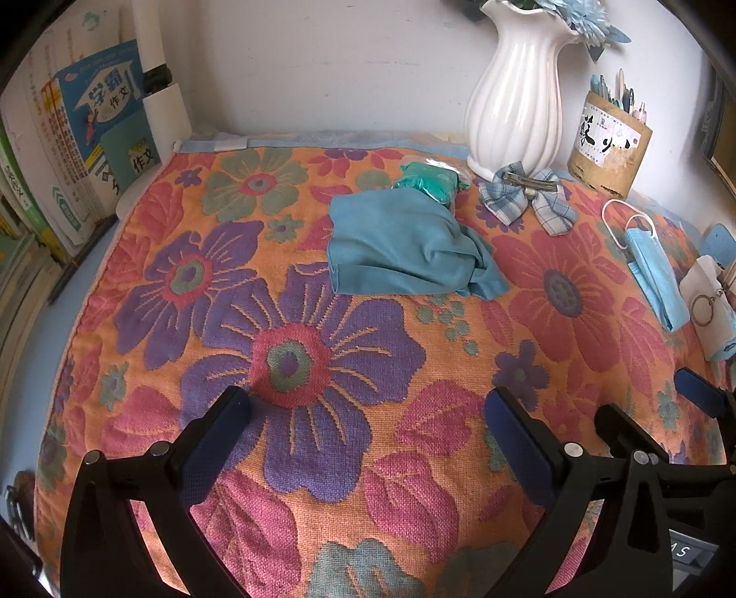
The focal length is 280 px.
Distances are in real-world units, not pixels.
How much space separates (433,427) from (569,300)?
120mm

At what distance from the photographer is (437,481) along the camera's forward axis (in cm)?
9.3

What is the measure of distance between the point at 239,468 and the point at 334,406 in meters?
0.049

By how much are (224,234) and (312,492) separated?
16.7 cm

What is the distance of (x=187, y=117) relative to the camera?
0.227 meters

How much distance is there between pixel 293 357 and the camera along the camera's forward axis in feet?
0.408

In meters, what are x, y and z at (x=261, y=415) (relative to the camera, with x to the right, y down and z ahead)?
(-0.044, 0.046, 0.108)

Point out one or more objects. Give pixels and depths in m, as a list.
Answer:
- white vase [515,101]: 0.151 m
- plaid bow clip [549,209]: 0.179 m
- teal cloth [410,249]: 0.144 m
- floral table cover [193,350]: 0.125 m

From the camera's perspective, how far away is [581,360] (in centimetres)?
12.0

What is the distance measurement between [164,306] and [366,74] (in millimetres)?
302

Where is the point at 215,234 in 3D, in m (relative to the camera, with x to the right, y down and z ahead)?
(-0.106, -0.052, 0.177)

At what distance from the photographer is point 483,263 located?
0.143 meters

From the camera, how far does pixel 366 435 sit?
0.105 meters

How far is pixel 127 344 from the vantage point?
124mm

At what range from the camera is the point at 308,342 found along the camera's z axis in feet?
0.422

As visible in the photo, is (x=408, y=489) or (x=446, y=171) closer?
(x=408, y=489)

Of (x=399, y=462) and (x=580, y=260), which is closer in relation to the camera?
(x=399, y=462)

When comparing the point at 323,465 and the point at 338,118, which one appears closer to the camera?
the point at 323,465
